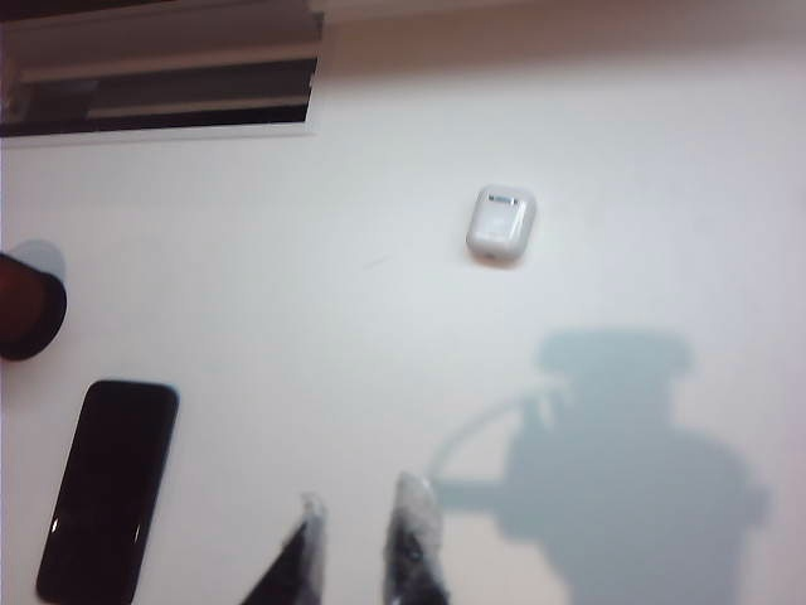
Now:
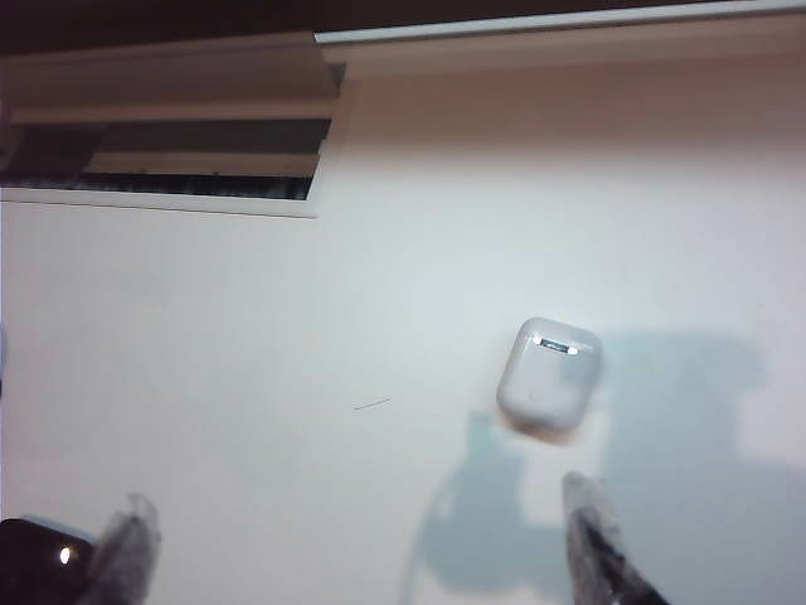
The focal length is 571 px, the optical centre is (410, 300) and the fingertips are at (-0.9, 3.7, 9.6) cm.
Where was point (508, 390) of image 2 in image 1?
[474, 232]
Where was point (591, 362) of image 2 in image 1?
[528, 208]
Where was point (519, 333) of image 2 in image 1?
[478, 196]
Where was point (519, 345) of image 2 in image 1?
[480, 203]
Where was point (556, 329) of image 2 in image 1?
[503, 190]
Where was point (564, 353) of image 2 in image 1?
[510, 203]
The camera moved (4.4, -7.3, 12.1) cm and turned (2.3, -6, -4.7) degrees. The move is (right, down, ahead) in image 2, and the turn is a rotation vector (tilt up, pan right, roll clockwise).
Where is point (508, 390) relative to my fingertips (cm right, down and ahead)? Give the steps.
In image 1: (474, 232)
Lens distortion: small
With the camera's turn undone = (474, 232) rotated by (-2.3, 6, 4.7) degrees = (540, 262)
Disparity in y = 262 - 390 = -128 px
Pixels from centre = 262 - 300 = -38 px
Depth = (focal length * move down - pixels from centre * move ahead) / disparity = (571 * (-7.3) - (-38) * 12.1) / (-128) = (-4168.3 - (-459.8)) / (-128) = -3708.5 / (-128) = 29.0 cm
Right of the camera = (x - centre x) * depth / focal length = (508 - 410) * 29.0 / 571 = 5.0 cm
Down from the camera = (y - centre y) * depth / focal length = (390 - 300) * 29.0 / 571 = 4.6 cm
From the fingertips = (right, down, depth) - fingertips = (5.0, 4.6, 29.0) - (-0.9, 3.7, 9.6) = (5.9, 0.9, 19.4) cm
Would the fingertips close on that exact spot? no
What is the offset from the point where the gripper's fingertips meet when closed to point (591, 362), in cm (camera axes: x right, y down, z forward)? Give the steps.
In image 1: (528, 208)
Lens distortion: small
With the camera's turn undone = (528, 208) rotated by (-2.3, 6, 4.7) degrees = (598, 242)
Disparity in y = 242 - 362 = -120 px
Pixels from centre = 242 - 300 = -58 px
Depth = (focal length * move down - pixels from centre * move ahead) / disparity = (571 * (-7.3) - (-58) * 12.1) / (-120) = (-4168.3 - (-701.8)) / (-120) = -3466.5 / (-120) = 28.9 cm
Right of the camera = (x - centre x) * depth / focal length = (591 - 410) * 28.9 / 571 = 9.2 cm
Down from the camera = (y - centre y) * depth / focal length = (362 - 300) * 28.9 / 571 = 3.1 cm
From the fingertips = (right, down, depth) - fingertips = (9.2, 3.1, 28.9) - (-0.9, 3.7, 9.6) = (10.1, -0.6, 19.3) cm
Would the fingertips close on that exact spot? no
